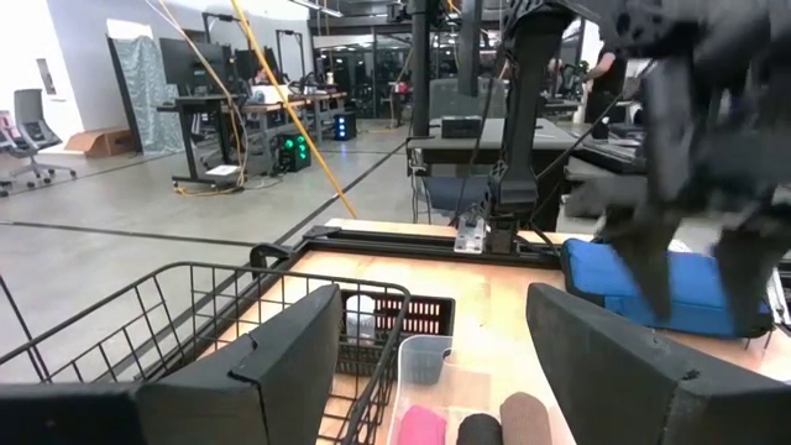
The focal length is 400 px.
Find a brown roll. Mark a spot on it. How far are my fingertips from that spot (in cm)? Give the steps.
Where the fingertips would meet: at (435, 296), depth: about 11.0 cm
Brown roll: at (523, 409), depth: about 33.2 cm
Ahead = object depth - fingertip depth = 33.2 - 11.0 = 22.2 cm
Right of the fingertips: about 9.4 cm
Down from the fingertips: about 13.4 cm
Straight-line distance = sqrt(ahead^2 + right^2 + down^2) = sqrt(22.2^2 + 9.4^2 + 13.4^2) = 27.6 cm
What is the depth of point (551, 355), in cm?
9.2
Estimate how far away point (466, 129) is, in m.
1.179
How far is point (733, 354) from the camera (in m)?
0.481
